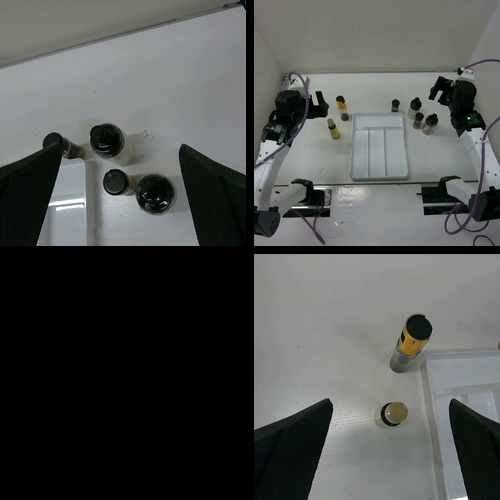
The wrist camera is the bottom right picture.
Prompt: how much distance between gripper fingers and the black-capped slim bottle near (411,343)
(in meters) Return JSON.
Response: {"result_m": 0.158}

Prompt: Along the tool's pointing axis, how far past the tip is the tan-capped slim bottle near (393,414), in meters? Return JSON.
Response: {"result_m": 0.050}

